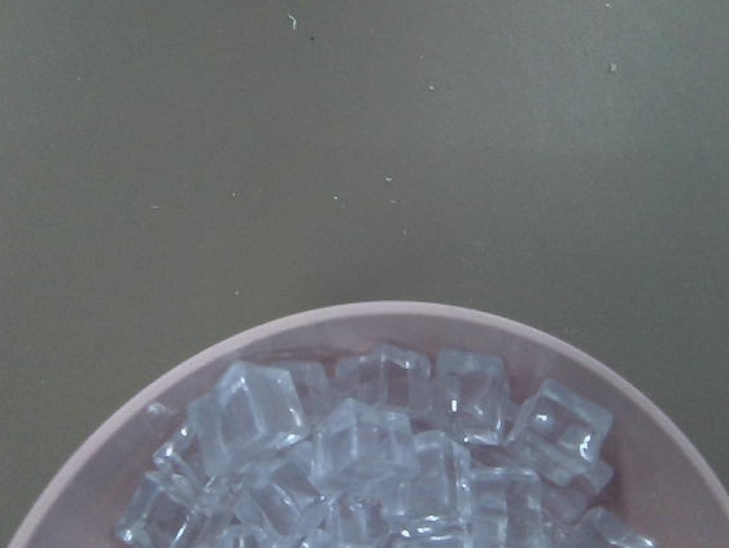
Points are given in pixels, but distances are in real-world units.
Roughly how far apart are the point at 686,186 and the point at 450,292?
0.130 m

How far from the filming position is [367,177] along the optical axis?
0.877 ft

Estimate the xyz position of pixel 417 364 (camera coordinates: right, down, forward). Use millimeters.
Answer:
(16, 27, 180)

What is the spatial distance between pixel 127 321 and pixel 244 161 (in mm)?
82

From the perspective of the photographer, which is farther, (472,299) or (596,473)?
(472,299)

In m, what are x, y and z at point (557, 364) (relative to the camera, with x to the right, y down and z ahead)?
(0.053, 0.025, 0.165)

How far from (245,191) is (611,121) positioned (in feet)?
0.579

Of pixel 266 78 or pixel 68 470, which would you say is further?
pixel 266 78

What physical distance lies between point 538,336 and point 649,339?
0.455ft

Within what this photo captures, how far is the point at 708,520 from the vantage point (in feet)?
0.536

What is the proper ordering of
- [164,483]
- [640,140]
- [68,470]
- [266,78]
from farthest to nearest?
[640,140], [266,78], [164,483], [68,470]

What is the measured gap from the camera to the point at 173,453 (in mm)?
164

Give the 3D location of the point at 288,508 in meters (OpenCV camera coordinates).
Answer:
(-0.022, 0.069, 0.176)

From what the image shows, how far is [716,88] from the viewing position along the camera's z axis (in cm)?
30.3

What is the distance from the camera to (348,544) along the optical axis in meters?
0.176

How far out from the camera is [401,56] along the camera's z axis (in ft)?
0.923

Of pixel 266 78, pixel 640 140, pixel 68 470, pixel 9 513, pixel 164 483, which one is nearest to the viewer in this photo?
pixel 68 470

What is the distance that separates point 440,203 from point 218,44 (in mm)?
121

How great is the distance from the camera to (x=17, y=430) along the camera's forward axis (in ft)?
0.745

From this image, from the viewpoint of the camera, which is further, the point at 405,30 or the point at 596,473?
the point at 405,30

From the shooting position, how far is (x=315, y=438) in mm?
173

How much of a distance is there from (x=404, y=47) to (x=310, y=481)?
0.200m

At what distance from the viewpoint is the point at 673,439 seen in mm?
159
